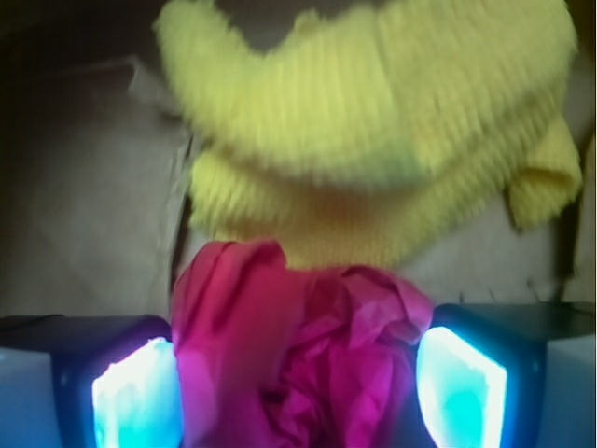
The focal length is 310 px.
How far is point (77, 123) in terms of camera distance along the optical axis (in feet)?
0.277

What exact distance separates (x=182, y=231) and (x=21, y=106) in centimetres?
6.6

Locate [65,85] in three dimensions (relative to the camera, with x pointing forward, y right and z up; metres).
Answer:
(0.085, -0.064, 0.042)

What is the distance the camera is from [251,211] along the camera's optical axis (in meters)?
0.069

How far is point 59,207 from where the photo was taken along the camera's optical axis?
8.4 centimetres

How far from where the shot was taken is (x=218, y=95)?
5.9cm

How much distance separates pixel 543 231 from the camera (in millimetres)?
79

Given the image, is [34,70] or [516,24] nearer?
[516,24]

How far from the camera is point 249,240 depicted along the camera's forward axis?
2.98 inches

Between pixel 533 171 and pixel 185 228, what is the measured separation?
0.286 feet

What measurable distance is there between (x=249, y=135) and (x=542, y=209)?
0.239ft

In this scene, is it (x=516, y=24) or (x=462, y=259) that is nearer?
(x=516, y=24)

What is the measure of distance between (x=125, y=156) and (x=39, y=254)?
38 mm

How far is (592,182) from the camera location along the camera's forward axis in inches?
2.65

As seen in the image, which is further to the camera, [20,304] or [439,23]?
[20,304]

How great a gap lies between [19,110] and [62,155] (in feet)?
0.076

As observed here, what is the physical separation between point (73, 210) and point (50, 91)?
3.7 centimetres

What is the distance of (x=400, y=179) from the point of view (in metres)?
0.056

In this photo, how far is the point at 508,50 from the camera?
0.162 ft

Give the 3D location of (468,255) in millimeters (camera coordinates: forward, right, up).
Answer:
(80, 49, -7)

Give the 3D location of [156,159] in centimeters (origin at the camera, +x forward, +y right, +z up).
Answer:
(8.2, -3.4, 1.9)
